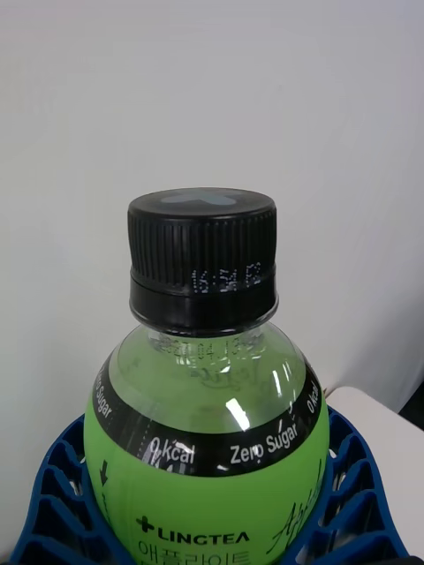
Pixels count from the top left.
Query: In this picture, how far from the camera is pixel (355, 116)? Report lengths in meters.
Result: Approx. 0.328 meters.
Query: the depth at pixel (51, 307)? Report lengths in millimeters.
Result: Approx. 225 millimeters.
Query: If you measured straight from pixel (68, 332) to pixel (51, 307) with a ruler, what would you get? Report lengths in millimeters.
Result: Approx. 24 millimeters.
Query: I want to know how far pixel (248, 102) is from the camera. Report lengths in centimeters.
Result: Approx. 25.2 centimeters.
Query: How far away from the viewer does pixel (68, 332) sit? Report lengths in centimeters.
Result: Approx. 24.0 centimeters.
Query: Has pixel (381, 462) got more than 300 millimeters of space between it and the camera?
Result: Yes.
